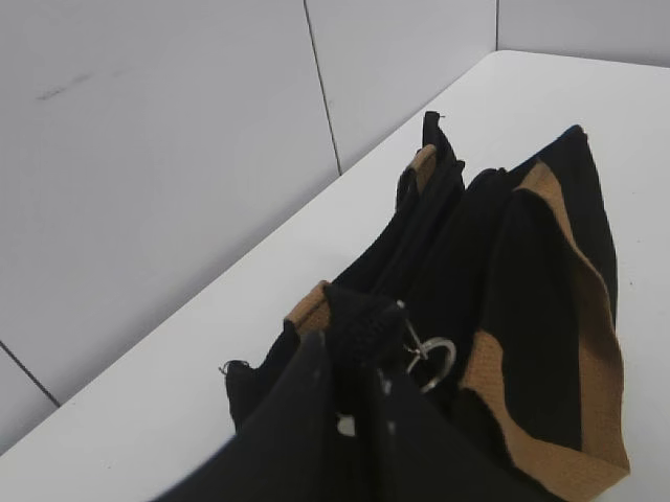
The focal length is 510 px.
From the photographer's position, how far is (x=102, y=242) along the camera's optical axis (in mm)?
434

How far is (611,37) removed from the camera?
710 mm

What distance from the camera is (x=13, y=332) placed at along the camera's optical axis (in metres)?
0.404

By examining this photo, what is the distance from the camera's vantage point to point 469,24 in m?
0.747

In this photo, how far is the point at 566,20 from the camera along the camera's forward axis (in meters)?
0.735

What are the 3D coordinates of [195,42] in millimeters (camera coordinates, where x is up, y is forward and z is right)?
(165, 439, -122)

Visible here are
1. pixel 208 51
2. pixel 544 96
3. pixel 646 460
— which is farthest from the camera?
pixel 544 96

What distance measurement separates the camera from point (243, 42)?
0.475m

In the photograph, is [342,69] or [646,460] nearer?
[646,460]

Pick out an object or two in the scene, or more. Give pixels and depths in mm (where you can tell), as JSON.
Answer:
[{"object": "bag", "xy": [523, 272]}, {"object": "wall", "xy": [158, 157], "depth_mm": 448}]

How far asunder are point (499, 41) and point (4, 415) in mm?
798

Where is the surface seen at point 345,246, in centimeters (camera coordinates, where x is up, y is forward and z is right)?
(-1.0, 50.3, 0.7)

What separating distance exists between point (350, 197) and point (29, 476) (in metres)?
0.373

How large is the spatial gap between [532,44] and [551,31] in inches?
1.31

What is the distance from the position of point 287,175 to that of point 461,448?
0.512m

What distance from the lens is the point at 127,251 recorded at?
1.491 ft

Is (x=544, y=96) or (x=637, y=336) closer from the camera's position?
(x=637, y=336)

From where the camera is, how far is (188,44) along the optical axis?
17.17 inches
